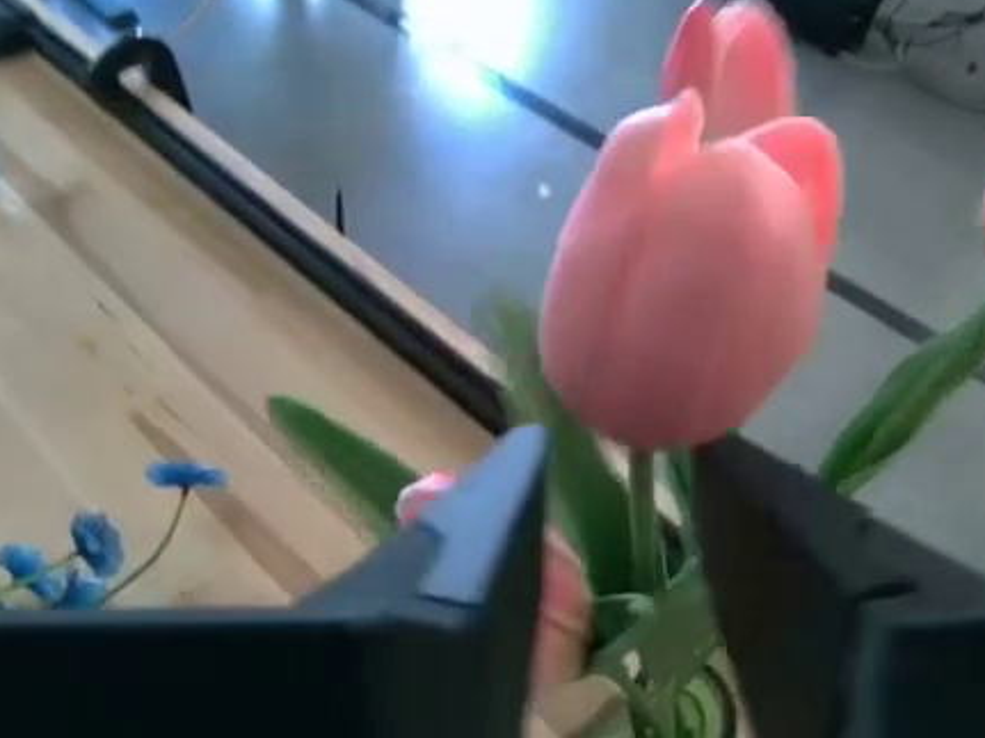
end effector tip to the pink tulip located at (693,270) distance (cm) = 4
